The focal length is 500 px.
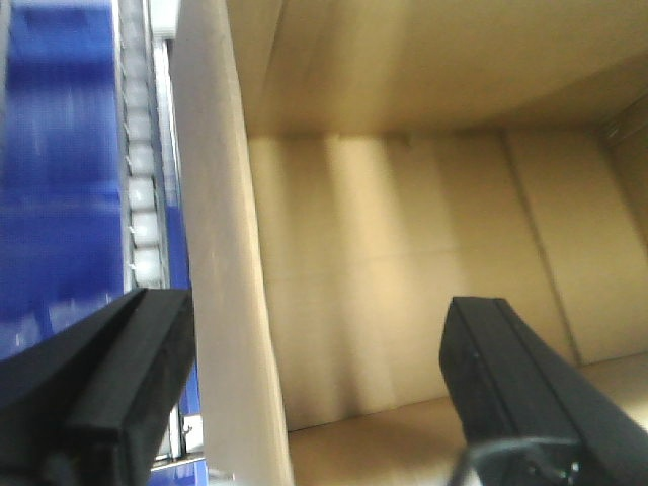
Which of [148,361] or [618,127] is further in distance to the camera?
[618,127]

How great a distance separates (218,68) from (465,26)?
8.41 inches

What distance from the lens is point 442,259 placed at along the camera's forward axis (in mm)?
434

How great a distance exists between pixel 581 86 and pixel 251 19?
1.019 feet

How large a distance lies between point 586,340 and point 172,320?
436mm

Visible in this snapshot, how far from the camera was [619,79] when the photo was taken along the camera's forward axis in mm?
441

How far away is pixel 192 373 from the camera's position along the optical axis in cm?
35.6

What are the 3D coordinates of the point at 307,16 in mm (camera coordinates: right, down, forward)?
(-2, -126, 309)

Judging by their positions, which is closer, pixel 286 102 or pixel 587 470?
pixel 587 470

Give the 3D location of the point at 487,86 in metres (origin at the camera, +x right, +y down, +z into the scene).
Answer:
(0.146, -0.112, 0.416)

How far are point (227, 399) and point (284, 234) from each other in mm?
199

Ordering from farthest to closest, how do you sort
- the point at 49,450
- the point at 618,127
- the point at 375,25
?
the point at 618,127 → the point at 375,25 → the point at 49,450

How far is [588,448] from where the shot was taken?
0.070 meters

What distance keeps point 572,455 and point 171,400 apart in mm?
72

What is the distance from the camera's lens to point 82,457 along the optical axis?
73mm

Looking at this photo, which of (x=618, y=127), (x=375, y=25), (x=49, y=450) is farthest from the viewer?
(x=618, y=127)

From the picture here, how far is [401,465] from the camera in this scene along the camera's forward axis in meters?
0.238

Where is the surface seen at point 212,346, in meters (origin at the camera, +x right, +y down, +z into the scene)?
(-0.050, 0.063, 0.252)

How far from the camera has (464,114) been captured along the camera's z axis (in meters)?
0.456

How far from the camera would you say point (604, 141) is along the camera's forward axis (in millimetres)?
522

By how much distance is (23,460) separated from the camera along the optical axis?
0.203 feet

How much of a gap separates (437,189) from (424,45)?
5.75 inches

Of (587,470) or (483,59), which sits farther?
(483,59)
